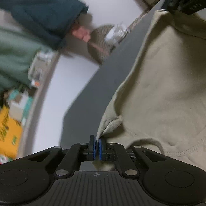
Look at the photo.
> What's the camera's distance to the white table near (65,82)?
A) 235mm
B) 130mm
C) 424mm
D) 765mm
D
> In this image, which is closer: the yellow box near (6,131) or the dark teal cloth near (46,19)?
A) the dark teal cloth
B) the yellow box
B
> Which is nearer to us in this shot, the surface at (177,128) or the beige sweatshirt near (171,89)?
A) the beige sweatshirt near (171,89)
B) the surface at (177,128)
B
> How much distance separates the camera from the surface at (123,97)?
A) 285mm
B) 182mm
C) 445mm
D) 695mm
B
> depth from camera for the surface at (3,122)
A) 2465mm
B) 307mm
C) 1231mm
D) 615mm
D
